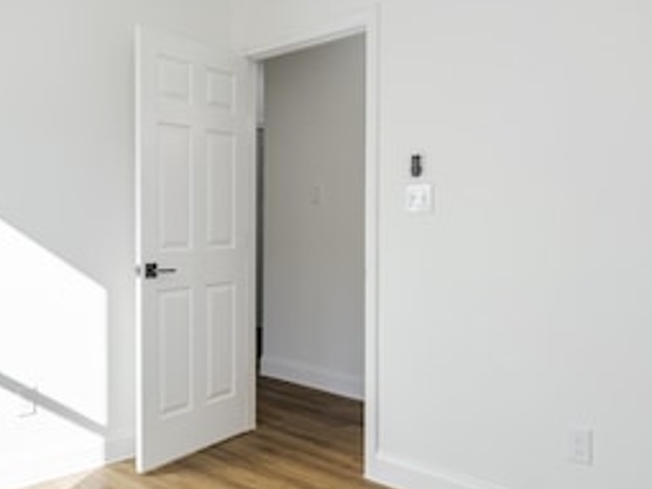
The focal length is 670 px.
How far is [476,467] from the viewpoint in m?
2.98

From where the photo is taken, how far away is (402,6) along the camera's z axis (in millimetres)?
3124

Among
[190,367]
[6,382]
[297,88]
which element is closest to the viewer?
[6,382]

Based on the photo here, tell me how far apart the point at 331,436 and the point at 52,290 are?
178 cm

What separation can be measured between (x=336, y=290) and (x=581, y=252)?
228 cm

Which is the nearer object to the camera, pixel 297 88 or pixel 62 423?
pixel 62 423

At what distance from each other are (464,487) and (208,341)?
136cm

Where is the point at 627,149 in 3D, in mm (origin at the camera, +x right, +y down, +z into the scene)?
(1006, -339, 2609)

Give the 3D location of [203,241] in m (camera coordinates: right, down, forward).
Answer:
(-0.66, -0.02, 3.43)

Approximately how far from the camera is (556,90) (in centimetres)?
275

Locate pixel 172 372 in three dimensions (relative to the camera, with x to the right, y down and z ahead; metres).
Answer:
(-0.78, 0.63, 3.25)

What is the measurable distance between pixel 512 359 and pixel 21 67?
95.3 inches

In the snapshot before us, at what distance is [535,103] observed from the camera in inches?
110

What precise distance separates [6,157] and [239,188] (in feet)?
4.31

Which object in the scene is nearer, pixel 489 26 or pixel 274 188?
pixel 489 26

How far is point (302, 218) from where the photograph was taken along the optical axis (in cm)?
499

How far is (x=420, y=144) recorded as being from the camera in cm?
309

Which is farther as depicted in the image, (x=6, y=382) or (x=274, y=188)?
(x=274, y=188)

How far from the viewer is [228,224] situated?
360 centimetres

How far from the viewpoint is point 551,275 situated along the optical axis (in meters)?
2.79

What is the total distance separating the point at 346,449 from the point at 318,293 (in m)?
1.45

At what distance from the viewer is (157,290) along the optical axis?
313cm

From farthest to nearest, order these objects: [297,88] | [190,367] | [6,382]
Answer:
[297,88]
[190,367]
[6,382]
